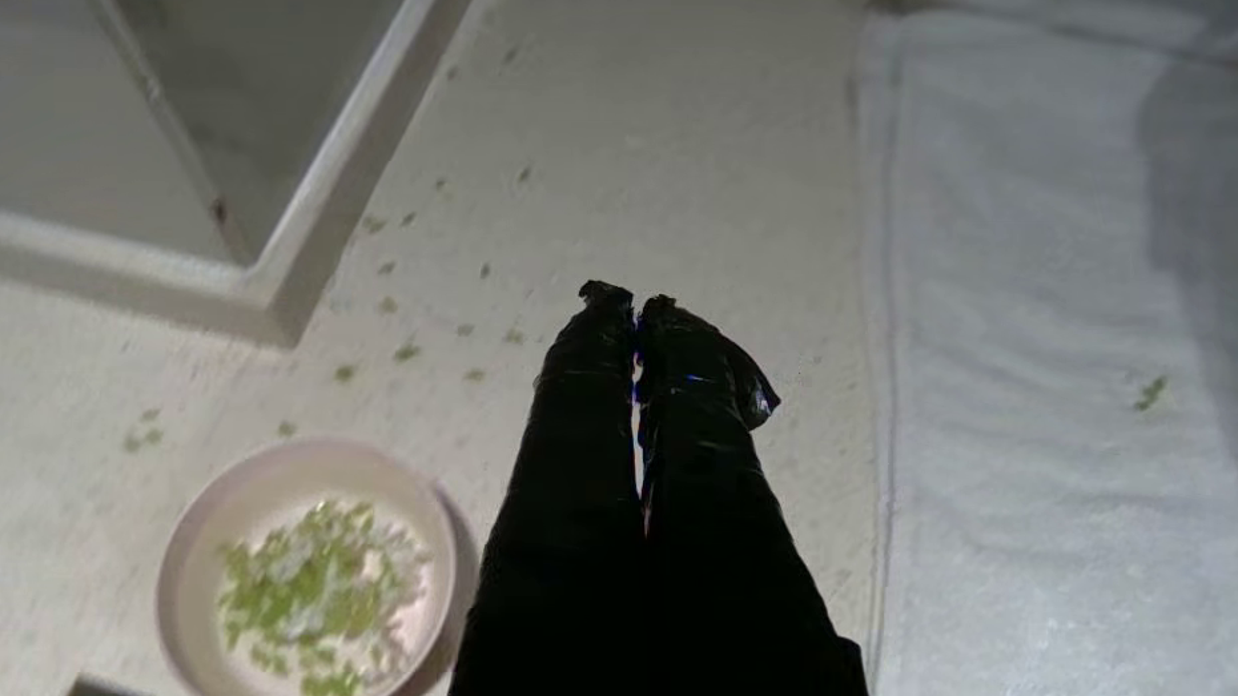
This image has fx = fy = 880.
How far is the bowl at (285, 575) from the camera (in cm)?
39.0
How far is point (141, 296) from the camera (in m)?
0.438
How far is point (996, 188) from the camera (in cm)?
47.0
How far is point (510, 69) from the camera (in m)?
0.533
